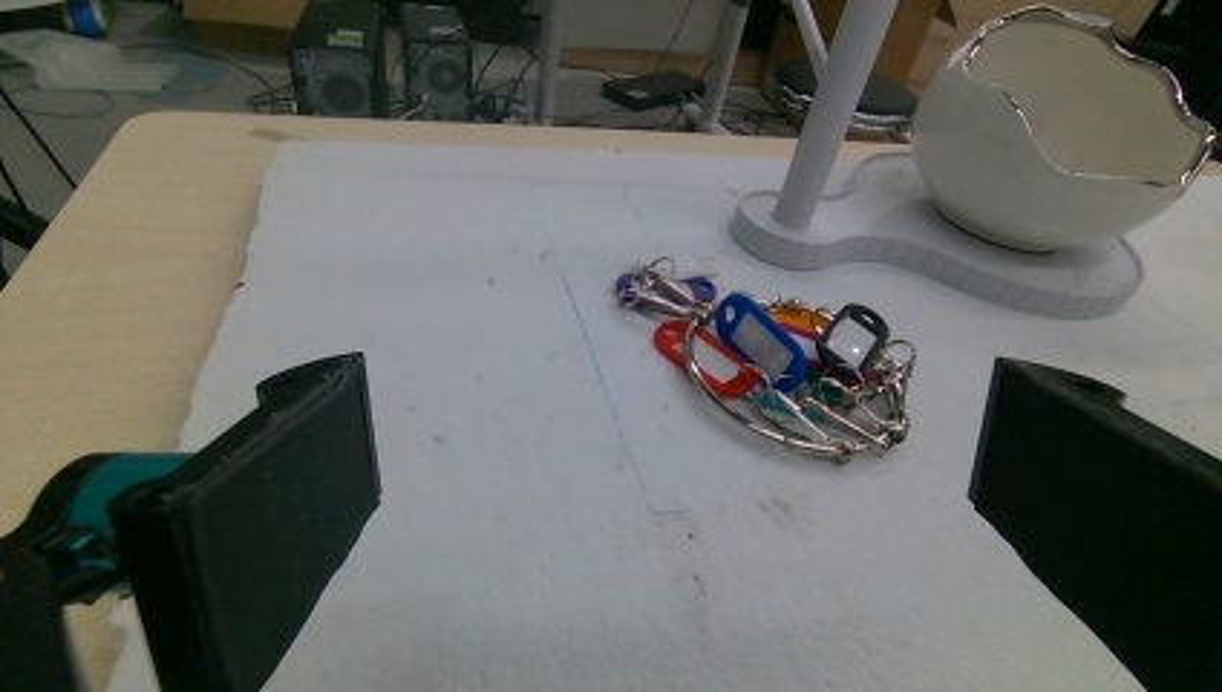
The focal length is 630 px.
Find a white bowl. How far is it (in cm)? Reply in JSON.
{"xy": [1102, 160], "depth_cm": 35.7}
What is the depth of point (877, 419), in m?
0.24
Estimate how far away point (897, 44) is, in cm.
210.0
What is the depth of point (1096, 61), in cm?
34.6
